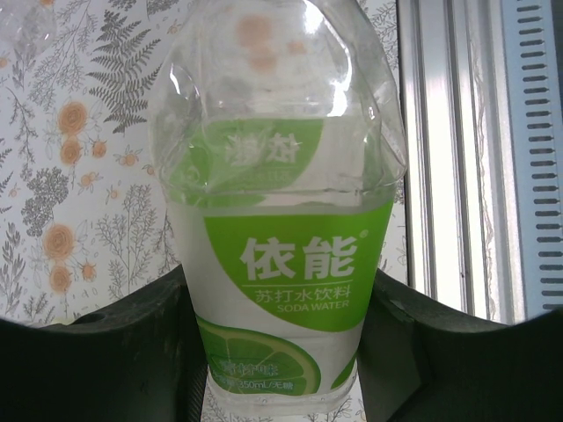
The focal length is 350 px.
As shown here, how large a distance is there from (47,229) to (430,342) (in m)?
0.45

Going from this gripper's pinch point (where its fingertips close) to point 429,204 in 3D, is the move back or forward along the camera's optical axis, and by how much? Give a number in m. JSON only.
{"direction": "forward", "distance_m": 0.164}

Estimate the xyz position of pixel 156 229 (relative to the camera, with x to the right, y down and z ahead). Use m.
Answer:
(-0.131, 0.019, 0.368)

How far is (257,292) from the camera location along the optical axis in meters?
0.08

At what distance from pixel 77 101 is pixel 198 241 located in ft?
1.38

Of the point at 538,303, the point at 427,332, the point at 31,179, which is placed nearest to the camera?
the point at 427,332

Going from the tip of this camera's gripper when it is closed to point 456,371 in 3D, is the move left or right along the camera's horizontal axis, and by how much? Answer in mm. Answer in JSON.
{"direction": "right", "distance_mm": 26}

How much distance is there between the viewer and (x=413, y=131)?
0.32 m

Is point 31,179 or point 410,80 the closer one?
point 410,80

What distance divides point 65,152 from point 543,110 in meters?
0.50

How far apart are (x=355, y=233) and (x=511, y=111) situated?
0.32m

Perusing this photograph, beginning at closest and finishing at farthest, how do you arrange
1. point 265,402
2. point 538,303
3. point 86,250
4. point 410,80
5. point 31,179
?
point 265,402
point 538,303
point 410,80
point 86,250
point 31,179

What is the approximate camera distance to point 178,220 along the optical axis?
0.08 m

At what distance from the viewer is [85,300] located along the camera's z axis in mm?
378

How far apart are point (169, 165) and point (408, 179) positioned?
28.4 cm

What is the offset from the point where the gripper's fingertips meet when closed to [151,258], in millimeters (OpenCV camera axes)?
(-136, 32, 217)

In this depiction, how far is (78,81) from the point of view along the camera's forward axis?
411 mm

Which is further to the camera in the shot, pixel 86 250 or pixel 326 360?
pixel 86 250

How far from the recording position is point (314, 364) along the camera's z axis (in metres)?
0.10

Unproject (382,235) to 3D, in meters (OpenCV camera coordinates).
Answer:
(0.025, 0.006, 0.083)

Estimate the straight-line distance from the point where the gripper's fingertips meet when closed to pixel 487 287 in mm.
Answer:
237

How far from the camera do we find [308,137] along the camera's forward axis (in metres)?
0.07

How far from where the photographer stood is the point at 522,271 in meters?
0.29

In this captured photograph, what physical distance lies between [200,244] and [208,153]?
0.02 m

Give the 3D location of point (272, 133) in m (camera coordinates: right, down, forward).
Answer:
(-0.001, -0.016, 0.071)

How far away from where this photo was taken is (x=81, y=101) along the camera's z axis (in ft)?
1.34

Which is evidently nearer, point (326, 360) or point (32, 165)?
point (326, 360)
